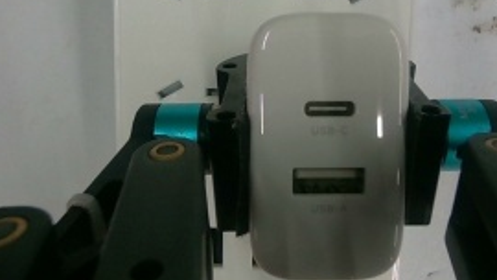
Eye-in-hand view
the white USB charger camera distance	74 millimetres.
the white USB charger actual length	50 millimetres.
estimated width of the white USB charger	28 millimetres.
